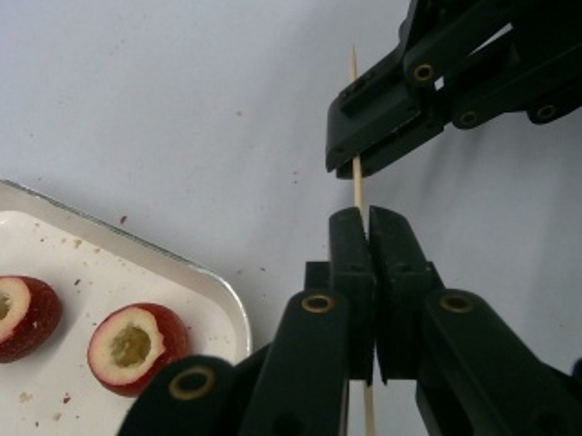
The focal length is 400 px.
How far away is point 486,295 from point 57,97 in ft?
0.723

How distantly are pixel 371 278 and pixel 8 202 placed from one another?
0.171 metres

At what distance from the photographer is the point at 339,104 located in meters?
0.139

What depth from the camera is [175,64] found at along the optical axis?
20.6cm

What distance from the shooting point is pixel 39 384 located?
15.3cm

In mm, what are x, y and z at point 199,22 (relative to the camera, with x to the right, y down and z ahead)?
(-49, -104, 215)

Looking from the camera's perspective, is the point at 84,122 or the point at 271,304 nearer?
the point at 271,304

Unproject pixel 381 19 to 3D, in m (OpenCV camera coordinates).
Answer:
(0.047, -0.104, 0.203)

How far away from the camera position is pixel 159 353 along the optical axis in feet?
0.436

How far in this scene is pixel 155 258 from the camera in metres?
0.156

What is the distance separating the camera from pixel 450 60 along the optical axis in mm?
104

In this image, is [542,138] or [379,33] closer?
[542,138]

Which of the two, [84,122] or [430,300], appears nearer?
[430,300]

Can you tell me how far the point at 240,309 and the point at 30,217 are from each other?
10.8 cm

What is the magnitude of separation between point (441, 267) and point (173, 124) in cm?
13.8

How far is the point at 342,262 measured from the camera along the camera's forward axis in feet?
0.257

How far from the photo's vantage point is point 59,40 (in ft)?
0.720

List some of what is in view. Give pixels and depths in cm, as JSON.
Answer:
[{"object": "thin pale wooden skewer", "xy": [357, 171], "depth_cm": 13.9}]
